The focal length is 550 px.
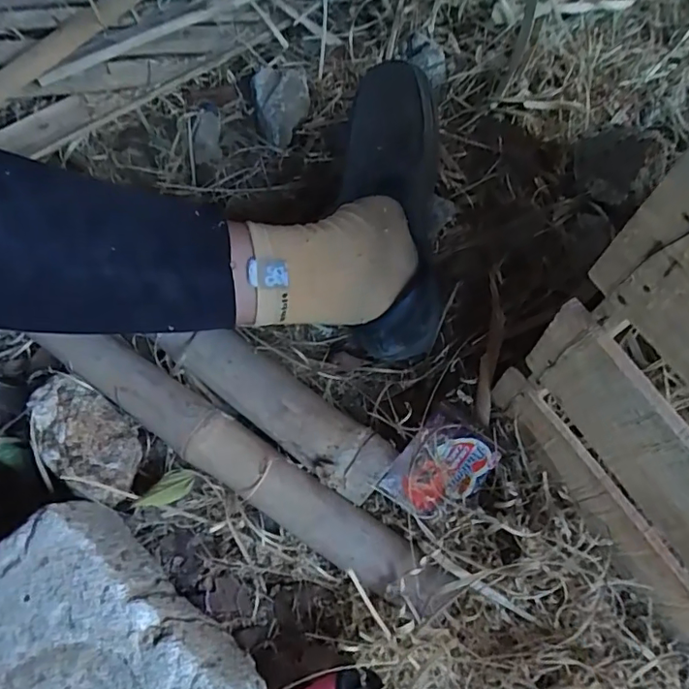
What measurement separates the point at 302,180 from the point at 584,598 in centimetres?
45.6

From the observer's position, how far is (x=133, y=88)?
0.558m

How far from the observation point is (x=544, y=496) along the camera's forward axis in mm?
431

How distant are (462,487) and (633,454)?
15.9 cm

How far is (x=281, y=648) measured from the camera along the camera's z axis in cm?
42.4

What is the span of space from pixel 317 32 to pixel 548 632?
67.0cm

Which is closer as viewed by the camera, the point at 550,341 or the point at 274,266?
the point at 550,341

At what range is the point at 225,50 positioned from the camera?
2.005 ft

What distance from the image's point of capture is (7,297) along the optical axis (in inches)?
14.84

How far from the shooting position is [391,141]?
47.7 cm

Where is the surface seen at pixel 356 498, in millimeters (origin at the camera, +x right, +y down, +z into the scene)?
(9, 120, 426)

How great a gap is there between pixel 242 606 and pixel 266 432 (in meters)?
0.138

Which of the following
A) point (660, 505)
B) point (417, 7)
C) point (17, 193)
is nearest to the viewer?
point (660, 505)

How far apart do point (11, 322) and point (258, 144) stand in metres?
0.305

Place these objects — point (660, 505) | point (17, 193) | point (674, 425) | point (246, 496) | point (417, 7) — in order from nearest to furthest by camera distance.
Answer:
1. point (674, 425)
2. point (660, 505)
3. point (17, 193)
4. point (246, 496)
5. point (417, 7)

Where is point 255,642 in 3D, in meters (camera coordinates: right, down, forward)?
(-0.069, 0.230, 0.423)

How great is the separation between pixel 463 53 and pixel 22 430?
60.5cm

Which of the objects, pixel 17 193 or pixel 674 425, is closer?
pixel 674 425

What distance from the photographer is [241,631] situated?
1.401 feet

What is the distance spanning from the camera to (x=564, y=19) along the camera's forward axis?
0.601 meters

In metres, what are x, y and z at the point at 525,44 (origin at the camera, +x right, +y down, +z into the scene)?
(0.196, -0.326, 0.591)

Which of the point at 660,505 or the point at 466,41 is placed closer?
the point at 660,505

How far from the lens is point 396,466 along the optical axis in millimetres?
442
